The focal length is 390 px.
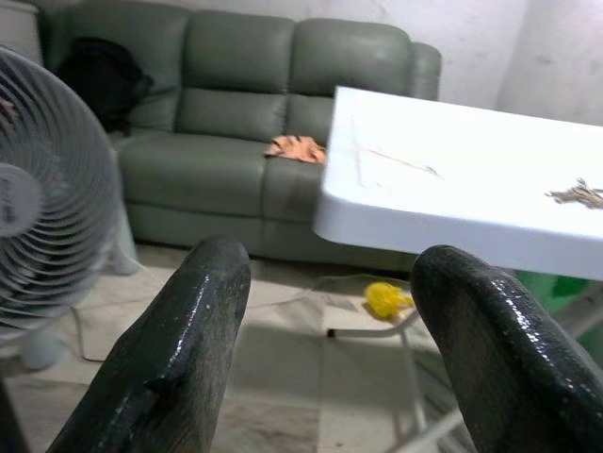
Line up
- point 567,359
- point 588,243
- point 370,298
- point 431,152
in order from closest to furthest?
point 567,359 → point 588,243 → point 431,152 → point 370,298

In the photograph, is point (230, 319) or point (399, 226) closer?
point (230, 319)

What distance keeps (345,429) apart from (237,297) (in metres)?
0.965

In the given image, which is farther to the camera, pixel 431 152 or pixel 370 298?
pixel 370 298

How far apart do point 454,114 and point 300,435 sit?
0.801m

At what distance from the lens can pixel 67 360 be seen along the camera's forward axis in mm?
1003

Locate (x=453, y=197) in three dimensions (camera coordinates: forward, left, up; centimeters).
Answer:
(37.7, -14.3, 2.5)

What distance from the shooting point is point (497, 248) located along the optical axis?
0.336 m

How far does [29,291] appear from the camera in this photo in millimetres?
361

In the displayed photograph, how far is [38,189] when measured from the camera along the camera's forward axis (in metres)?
0.363

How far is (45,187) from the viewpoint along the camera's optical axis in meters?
0.371

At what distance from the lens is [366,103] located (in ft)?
2.631

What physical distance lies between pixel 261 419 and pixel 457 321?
3.152ft

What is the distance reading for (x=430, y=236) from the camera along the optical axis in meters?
0.338

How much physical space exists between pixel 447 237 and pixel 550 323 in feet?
0.932

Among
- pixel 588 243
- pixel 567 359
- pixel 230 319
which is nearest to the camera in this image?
pixel 567 359

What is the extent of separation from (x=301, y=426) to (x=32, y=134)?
82.8 centimetres

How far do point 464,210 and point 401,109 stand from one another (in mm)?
511

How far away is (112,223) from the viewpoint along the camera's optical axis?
410 millimetres

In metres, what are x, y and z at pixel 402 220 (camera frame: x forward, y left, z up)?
(0.337, -0.083, 0.003)

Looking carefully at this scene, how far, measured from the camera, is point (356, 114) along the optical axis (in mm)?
702

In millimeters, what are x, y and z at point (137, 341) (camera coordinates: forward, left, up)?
(61, 27, -19)

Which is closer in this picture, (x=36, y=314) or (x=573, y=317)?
(x=36, y=314)
